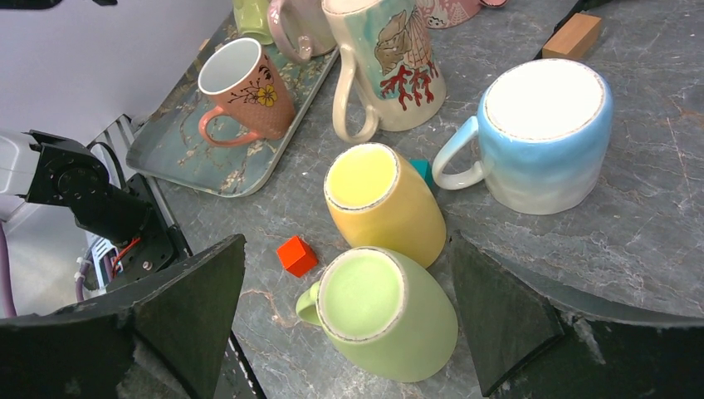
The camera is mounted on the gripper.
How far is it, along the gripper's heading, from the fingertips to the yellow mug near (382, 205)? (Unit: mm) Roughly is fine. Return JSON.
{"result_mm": 63}

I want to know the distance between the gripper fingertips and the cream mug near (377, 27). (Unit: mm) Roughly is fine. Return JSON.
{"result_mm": 215}

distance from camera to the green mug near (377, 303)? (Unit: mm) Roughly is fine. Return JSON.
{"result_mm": 199}

